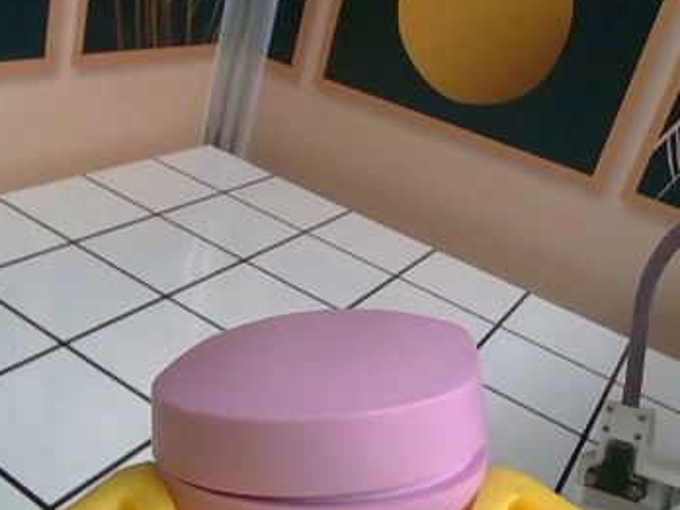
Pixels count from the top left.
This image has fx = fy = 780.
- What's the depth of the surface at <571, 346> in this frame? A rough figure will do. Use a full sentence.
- From the viewpoint of this photo, the surface at <571, 346> is 67 centimeters away.
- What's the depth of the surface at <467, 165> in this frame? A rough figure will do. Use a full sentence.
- From the viewpoint of this photo, the surface at <467, 165> is 81 centimeters away.
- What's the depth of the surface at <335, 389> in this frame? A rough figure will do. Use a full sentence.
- From the viewpoint of this photo, the surface at <335, 389> is 8 centimeters away.
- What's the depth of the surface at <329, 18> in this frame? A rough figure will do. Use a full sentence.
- From the viewpoint of this photo, the surface at <329, 18> is 84 centimeters away.
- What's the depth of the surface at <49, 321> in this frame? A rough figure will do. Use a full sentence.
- From the viewpoint of this photo, the surface at <49, 321> is 51 centimeters away.
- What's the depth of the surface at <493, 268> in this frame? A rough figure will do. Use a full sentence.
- From the viewpoint of this photo, the surface at <493, 268> is 82 centimeters away.
